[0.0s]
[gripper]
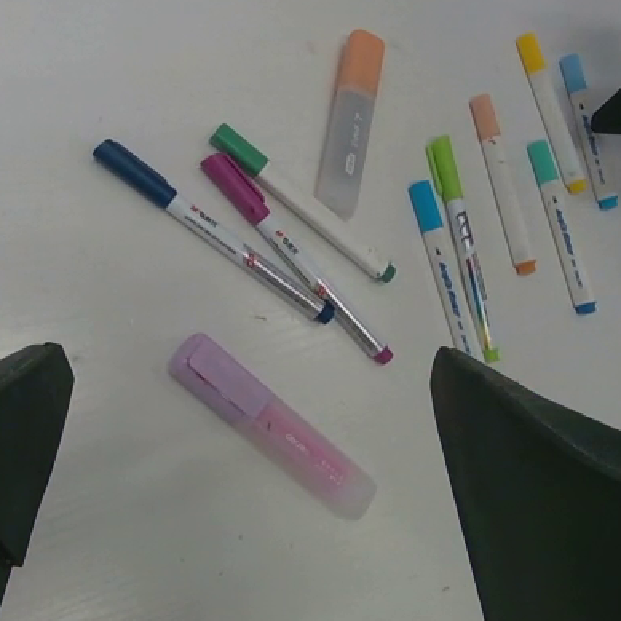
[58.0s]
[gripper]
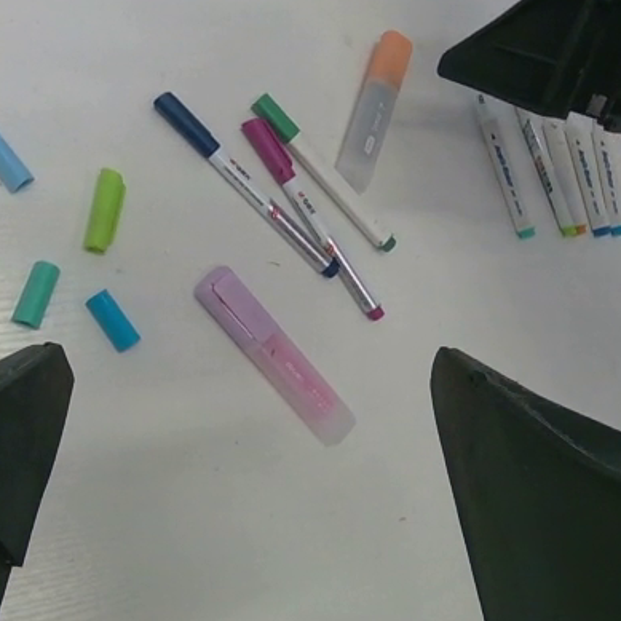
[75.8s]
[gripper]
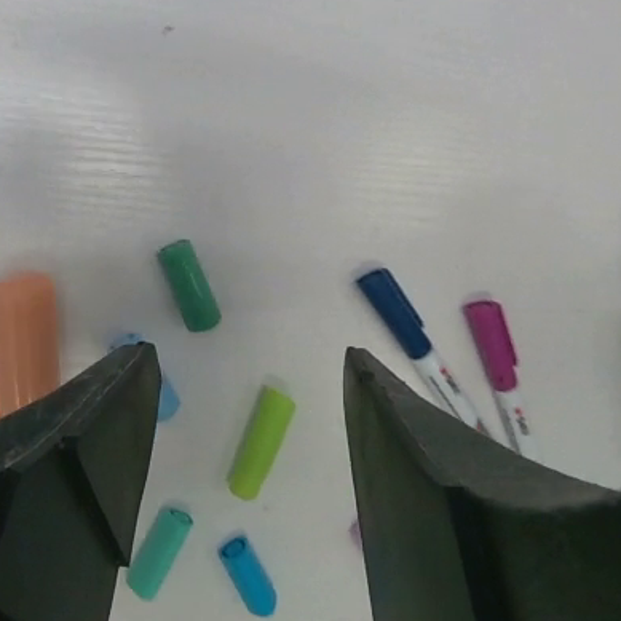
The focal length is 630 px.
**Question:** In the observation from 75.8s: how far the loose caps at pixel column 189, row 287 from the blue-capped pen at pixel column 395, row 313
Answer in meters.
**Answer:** The distance is about 0.08 m.

